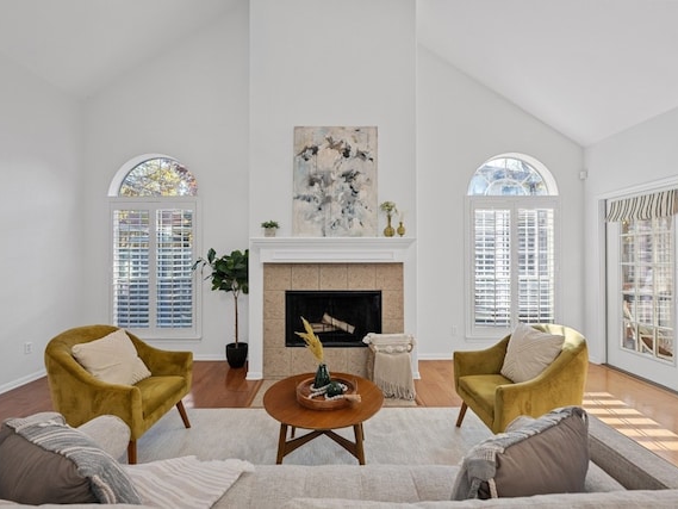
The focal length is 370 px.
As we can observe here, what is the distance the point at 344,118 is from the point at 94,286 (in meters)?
3.96

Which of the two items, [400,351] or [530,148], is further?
[530,148]

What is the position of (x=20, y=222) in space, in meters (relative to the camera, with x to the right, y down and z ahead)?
(-3.46, -0.35, 3.97)

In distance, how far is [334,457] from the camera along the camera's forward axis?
2.52 m

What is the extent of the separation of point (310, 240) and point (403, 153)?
4.95ft

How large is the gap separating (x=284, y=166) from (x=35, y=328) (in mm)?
3382

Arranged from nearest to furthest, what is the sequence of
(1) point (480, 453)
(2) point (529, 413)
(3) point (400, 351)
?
(1) point (480, 453) < (2) point (529, 413) < (3) point (400, 351)

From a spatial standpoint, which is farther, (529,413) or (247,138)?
(247,138)

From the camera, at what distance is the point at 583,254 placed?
5033 millimetres

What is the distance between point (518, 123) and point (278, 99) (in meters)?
3.25

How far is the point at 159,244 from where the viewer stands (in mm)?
4988

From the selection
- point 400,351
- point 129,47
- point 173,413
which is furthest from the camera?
point 129,47

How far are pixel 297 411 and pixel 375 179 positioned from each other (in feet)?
9.48

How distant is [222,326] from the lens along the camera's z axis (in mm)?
4965

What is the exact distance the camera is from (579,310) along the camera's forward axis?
16.5 ft

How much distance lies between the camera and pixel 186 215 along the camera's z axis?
500 cm

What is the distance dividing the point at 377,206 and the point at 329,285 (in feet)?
3.53

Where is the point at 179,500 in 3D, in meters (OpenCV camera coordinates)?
(-0.54, 0.82, 1.23)

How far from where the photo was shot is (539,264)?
5078mm

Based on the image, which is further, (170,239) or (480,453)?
(170,239)

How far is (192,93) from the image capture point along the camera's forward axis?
4968mm

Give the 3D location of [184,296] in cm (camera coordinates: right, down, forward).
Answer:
(-209, 56, 496)

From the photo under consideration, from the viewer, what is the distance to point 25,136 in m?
4.02
